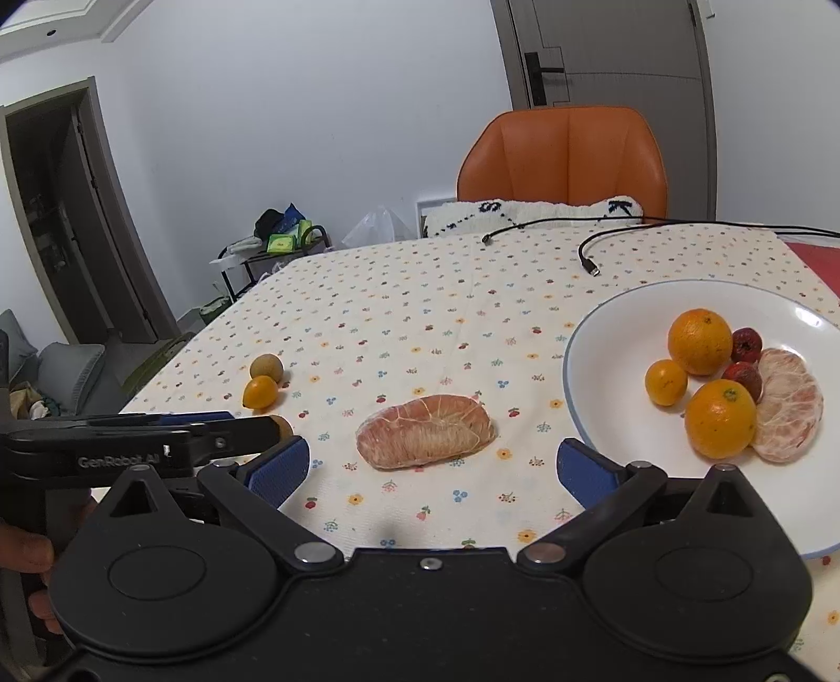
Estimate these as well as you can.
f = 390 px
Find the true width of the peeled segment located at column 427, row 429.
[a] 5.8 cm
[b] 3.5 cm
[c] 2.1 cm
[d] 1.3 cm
b
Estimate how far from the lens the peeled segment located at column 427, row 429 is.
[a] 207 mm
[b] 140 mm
a
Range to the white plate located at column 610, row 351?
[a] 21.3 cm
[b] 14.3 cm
a
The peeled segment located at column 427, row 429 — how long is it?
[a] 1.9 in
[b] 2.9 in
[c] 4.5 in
b
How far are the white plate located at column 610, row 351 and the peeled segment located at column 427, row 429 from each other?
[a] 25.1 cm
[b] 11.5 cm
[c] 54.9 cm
b
